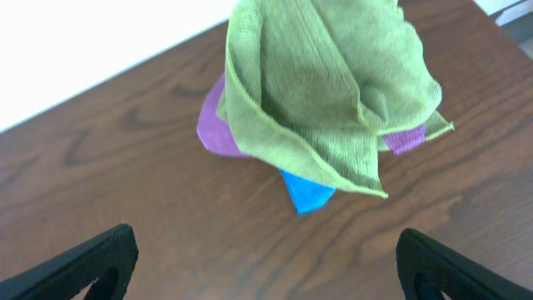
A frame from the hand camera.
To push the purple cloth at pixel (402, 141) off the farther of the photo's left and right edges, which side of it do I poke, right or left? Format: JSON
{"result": "right"}
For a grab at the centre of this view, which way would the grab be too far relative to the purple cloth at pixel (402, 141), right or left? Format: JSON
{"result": "left"}
